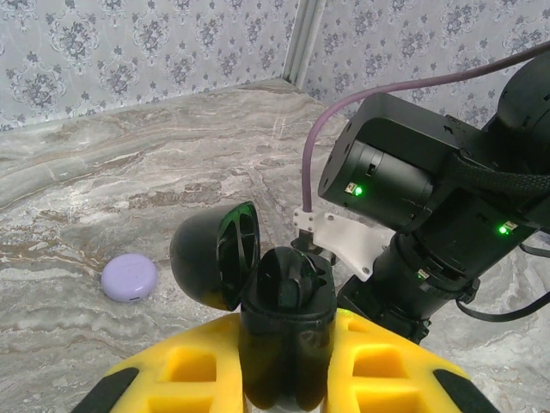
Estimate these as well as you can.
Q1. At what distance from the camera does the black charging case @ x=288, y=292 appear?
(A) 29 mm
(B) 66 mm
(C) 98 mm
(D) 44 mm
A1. (B) 66 mm

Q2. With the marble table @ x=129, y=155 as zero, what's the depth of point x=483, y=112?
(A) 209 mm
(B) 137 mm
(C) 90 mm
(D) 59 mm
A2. (B) 137 mm

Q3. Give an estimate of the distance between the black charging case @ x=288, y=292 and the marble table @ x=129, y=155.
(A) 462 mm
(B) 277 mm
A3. (A) 462 mm

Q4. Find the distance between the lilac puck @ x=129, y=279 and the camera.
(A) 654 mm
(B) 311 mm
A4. (B) 311 mm

